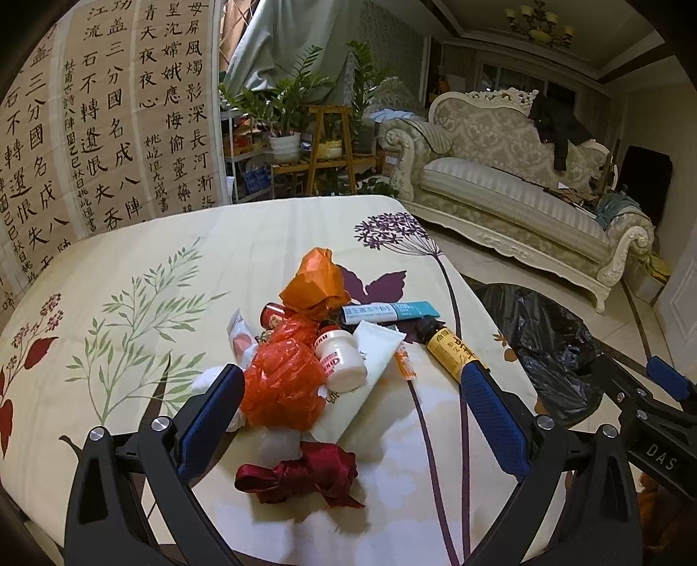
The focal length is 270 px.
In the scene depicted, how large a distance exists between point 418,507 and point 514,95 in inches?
97.24

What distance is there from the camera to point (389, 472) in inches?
5.35

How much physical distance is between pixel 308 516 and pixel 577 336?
1.539 ft

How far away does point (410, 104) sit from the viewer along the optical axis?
311.0 centimetres

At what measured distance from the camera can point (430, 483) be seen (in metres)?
0.129

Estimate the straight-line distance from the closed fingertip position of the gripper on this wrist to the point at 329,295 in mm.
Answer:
49

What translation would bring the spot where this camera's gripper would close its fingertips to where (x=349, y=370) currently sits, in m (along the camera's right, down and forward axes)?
(-0.001, 0.008, 0.013)

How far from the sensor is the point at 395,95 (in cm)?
282.8

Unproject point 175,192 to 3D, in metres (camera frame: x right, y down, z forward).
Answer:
(-0.668, -0.379, 0.799)

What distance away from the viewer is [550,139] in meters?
1.297

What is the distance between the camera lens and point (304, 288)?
0.170 m

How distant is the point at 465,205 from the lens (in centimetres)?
142.2

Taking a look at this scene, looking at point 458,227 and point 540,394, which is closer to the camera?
point 540,394

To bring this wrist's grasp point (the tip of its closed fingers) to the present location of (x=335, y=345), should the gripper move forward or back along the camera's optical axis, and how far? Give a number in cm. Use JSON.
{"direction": "forward", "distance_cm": 2.2}

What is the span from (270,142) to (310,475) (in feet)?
4.233

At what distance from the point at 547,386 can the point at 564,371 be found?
0.141 ft

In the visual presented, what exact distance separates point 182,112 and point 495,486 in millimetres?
1176

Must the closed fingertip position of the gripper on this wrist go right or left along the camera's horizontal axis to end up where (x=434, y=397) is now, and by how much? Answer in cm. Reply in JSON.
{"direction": "right", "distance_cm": 6.0}

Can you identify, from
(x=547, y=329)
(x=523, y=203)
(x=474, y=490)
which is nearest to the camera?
(x=474, y=490)

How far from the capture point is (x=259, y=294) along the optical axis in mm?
253

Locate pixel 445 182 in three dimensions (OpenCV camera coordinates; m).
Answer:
(0.544, -0.638, 1.387)

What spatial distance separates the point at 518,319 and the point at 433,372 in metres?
0.301

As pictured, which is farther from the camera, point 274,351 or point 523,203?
point 523,203

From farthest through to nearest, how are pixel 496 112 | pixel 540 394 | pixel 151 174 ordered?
pixel 496 112
pixel 151 174
pixel 540 394

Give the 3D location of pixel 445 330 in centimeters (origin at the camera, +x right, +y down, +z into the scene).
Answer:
(7.3, 2.9, 19.8)

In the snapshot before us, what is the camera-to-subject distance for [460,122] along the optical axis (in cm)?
164.5
